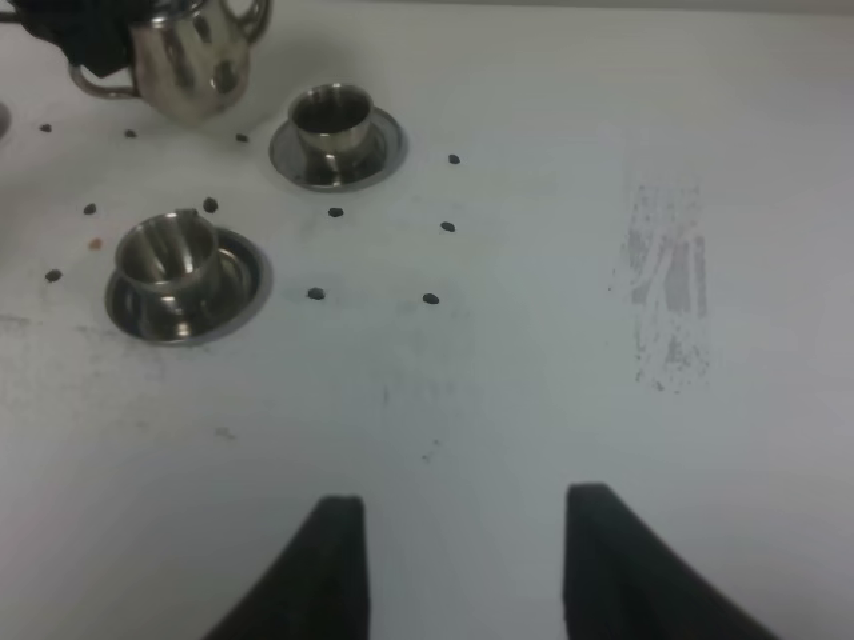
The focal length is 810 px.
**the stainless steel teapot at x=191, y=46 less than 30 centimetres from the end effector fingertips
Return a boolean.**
False

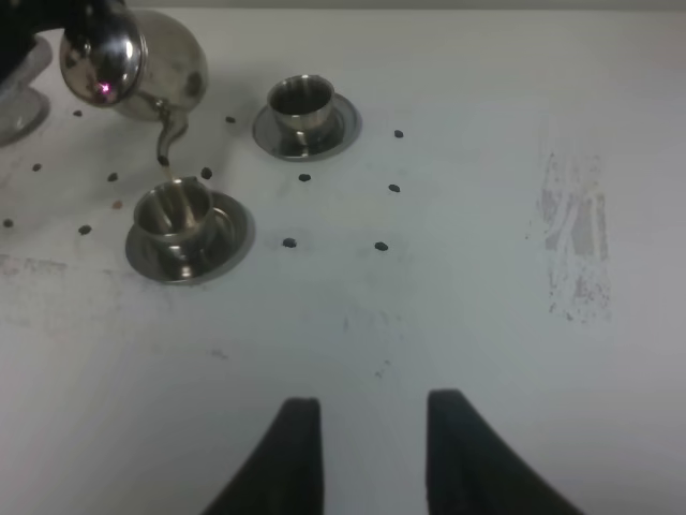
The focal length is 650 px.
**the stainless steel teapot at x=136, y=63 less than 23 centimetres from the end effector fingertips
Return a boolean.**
False

